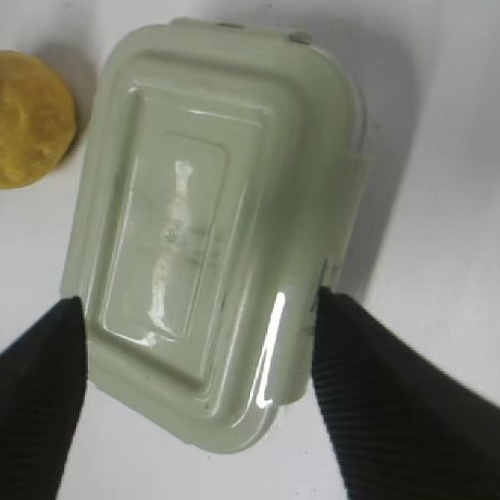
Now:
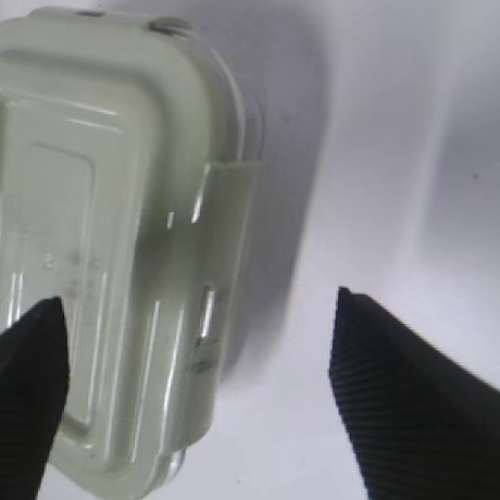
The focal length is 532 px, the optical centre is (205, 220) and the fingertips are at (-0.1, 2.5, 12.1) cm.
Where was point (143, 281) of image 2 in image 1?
[270, 251]
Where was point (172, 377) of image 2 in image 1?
[288, 337]
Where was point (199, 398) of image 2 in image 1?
[307, 359]
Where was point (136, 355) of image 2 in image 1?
[257, 316]
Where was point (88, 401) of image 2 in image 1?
[202, 359]
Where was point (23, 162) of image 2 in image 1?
[155, 147]
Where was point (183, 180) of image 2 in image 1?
[315, 166]
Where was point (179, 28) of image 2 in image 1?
[309, 41]
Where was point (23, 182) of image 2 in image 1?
[154, 163]
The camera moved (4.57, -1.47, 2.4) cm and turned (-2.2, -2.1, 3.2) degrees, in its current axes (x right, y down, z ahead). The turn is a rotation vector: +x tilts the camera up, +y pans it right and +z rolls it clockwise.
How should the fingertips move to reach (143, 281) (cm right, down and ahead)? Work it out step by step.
Match in image 1: (270, 251)
Lens distortion: small
Without the rotation = (270, 251) rotated by (2.2, 2.1, -3.2) degrees = (291, 226)
Parallax in x = 291 - 143 = 148 px
Pixels from centre = 291 - 205 = 86 px
Depth = (focal length * move right - pixels from centre * move ahead) / parallax = (532 * 4.57 - 86 * 2.4) / 148 = (2431.24 - 206.4) / 148 = 2224.84 / 148 = 15.0 cm
Right of the camera = (x - centre x) * depth / focal length = (143 - 205) * 15.0 / 532 = -1.7 cm
Down from the camera = (y - centre y) * depth / focal length = (281 - 220) * 15.0 / 532 = 1.7 cm
From the fingertips = (right, down, depth) - fingertips = (-1.7, 1.7, 15.0) - (-0.1, 2.5, 12.1) = (-1.6, -0.8, 2.9) cm
Is that point where the fingertips would close? no
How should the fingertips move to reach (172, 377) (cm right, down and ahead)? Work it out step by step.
Match in image 1: (288, 337)
Lens distortion: small
Without the rotation = (288, 337) rotated by (2.2, 2.1, -3.2) degrees = (313, 311)
Parallax in x = 313 - 172 = 141 px
Pixels from centre = 313 - 205 = 108 px
Depth = (focal length * move right - pixels from centre * move ahead) / parallax = (532 * 4.57 - 108 * 2.4) / 141 = (2431.24 - 259.2) / 141 = 2172.04 / 141 = 15.4 cm
Right of the camera = (x - centre x) * depth / focal length = (172 - 205) * 15.4 / 532 = -1.0 cm
Down from the camera = (y - centre y) * depth / focal length = (377 - 220) * 15.4 / 532 = 4.5 cm
From the fingertips = (right, down, depth) - fingertips = (-1.0, 4.5, 15.4) - (-0.1, 2.5, 12.1) = (-0.9, 2.0, 3.3) cm
Is that point where the fingertips would close? no
